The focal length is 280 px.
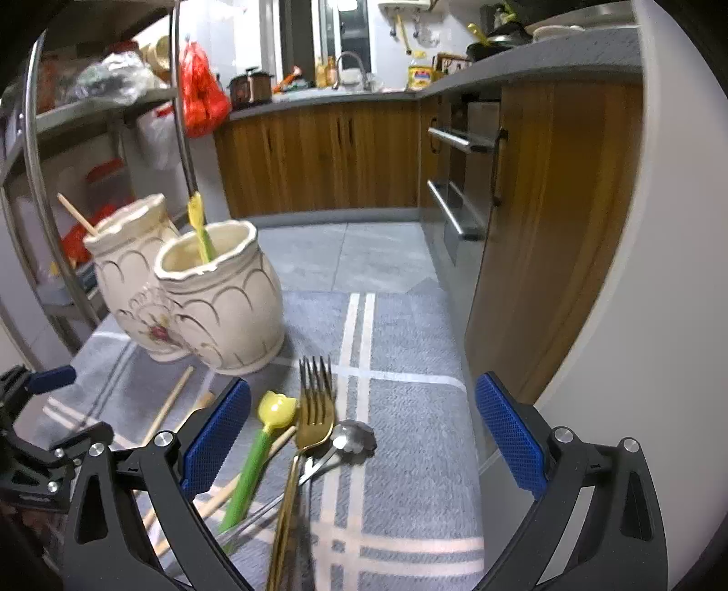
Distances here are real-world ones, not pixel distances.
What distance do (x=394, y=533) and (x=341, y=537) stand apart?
28mm

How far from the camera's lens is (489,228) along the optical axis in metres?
0.528

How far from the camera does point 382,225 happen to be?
1.615 m

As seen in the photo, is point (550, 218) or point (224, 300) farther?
point (550, 218)

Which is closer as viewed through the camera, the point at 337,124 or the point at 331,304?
the point at 331,304

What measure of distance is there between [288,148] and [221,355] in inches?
59.97

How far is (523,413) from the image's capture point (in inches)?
2.99

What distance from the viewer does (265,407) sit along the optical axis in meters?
0.166

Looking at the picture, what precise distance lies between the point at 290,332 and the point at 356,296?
2.79 inches

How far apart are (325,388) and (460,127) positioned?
753 mm

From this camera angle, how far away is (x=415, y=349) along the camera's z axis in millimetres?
214

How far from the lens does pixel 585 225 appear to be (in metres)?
0.224

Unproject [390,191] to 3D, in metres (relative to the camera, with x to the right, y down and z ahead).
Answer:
(0.145, -0.627, 1.517)

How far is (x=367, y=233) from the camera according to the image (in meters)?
1.545

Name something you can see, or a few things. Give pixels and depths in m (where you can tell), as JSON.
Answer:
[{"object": "gold fork", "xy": [310, 418], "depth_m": 0.159}, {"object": "yellow-tipped green spoon", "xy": [200, 227], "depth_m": 0.187}, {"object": "silver spoon", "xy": [351, 439], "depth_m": 0.152}, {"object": "white rounded wall", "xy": [660, 273]}]

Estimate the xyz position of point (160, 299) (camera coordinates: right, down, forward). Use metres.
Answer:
(-0.145, -0.001, 0.160)

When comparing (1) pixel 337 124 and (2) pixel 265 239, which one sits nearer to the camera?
(1) pixel 337 124

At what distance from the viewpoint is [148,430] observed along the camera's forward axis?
0.151 metres
